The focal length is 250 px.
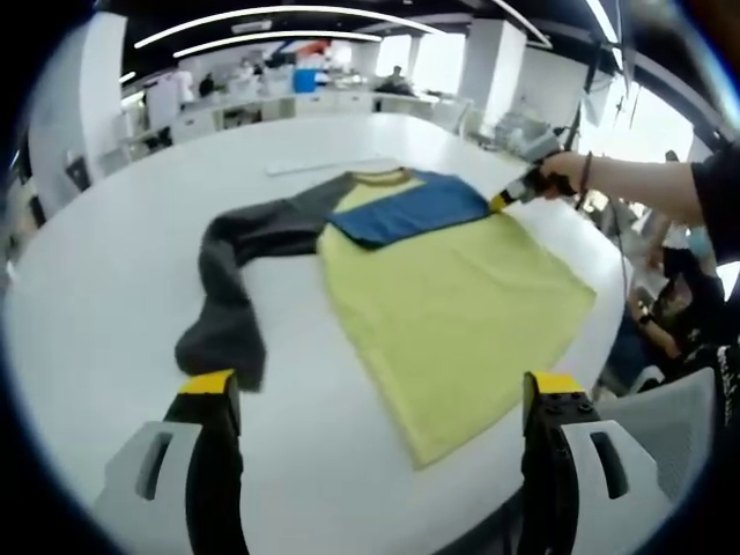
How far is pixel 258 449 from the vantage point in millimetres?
129

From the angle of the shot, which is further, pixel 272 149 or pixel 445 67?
pixel 445 67

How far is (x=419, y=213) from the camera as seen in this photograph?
1.165 ft

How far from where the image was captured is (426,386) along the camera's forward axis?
18.3cm

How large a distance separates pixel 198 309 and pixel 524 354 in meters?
0.339

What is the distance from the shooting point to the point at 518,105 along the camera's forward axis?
320.2 cm

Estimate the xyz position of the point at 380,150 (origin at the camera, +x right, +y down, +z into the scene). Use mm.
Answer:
(5, -303, 561)

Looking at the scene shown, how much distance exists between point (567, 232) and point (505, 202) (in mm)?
201

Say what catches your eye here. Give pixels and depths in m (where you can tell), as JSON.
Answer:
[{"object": "grey sleeve", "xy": [231, 278], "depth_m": 0.203}, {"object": "long-sleeved shirt", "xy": [463, 312], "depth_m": 0.241}, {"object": "white round table", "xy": [104, 302]}]

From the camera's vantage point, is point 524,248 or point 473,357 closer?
point 473,357

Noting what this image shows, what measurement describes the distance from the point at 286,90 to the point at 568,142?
2231 millimetres

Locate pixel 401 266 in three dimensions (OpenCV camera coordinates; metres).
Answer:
(0.026, -0.007, 0.277)

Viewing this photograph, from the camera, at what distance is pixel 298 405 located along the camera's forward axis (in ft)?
0.528

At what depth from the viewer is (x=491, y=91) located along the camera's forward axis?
2.958 metres

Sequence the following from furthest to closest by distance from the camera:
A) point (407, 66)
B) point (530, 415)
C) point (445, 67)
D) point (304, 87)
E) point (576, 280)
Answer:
point (407, 66) → point (445, 67) → point (304, 87) → point (576, 280) → point (530, 415)

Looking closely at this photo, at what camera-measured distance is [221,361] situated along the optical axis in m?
0.165

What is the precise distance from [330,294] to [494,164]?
669mm

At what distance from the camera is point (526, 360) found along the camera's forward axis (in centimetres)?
20.6
